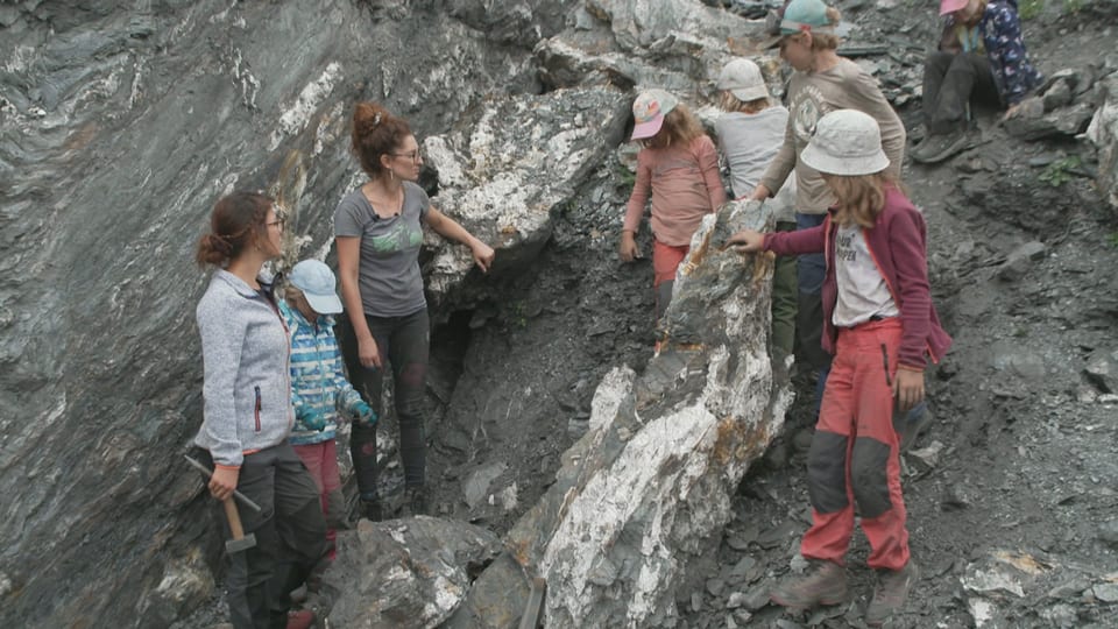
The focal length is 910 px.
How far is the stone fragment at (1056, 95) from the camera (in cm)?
628.9
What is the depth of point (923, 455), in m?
4.844
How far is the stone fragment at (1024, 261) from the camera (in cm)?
557.4
